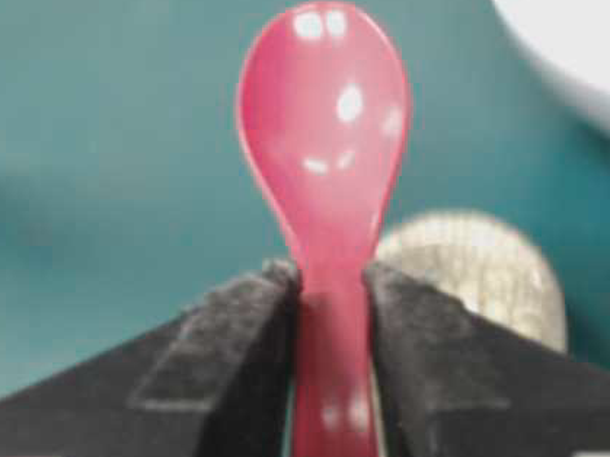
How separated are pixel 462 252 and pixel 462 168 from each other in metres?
0.060

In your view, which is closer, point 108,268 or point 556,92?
point 556,92

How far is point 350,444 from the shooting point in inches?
5.54

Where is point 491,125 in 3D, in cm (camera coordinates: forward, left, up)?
(33.0, -6.5, 3.6)

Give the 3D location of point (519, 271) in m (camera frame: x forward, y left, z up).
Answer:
(0.259, -0.059, -0.012)

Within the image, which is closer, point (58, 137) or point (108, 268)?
point (108, 268)

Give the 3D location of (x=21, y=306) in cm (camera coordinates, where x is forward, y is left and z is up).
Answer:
(31.7, 9.4, -2.6)

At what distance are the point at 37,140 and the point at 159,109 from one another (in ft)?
0.157

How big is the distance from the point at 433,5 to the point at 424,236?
5.60 inches

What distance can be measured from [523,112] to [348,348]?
0.200 metres

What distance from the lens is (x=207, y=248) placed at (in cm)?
31.8

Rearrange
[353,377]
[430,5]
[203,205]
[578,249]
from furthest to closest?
[430,5] > [203,205] > [578,249] > [353,377]

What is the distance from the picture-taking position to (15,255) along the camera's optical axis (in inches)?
13.06

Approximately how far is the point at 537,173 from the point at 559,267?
39 mm

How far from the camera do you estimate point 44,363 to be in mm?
301

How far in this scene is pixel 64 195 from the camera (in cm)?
34.6

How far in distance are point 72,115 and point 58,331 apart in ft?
0.332

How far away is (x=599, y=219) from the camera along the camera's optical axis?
0.296 metres

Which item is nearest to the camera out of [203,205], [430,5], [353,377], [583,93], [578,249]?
[353,377]

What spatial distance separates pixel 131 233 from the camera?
1.078 feet

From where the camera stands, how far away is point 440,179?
0.319 metres

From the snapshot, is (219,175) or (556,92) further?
(219,175)

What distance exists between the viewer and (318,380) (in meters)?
0.150
